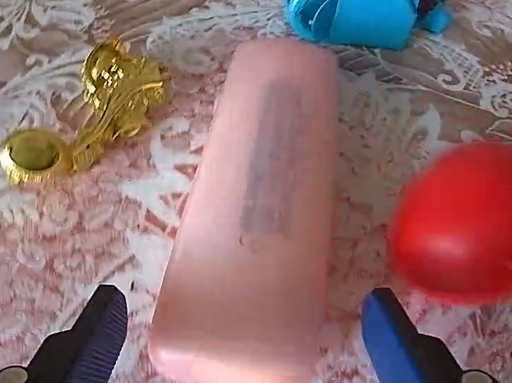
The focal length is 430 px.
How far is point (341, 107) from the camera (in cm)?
20.8
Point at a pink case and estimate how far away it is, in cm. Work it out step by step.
Location: (250, 236)
Edges: (185, 204), (332, 228)
Apparent size = √((332 − 185)² + (228 − 204)²) = 149 px
True size ≈ 4.6 cm
Depth = focal length × true size ÷ apparent size = 430 × 4.6 ÷ 149 = 13.3 cm
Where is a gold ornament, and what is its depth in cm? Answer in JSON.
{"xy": [88, 124], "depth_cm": 18.9}
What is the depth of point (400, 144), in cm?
19.6
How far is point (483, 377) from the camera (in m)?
0.071
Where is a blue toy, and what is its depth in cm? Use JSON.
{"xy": [348, 1], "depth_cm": 21.6}
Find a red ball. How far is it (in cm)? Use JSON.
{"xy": [482, 226], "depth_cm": 12.7}
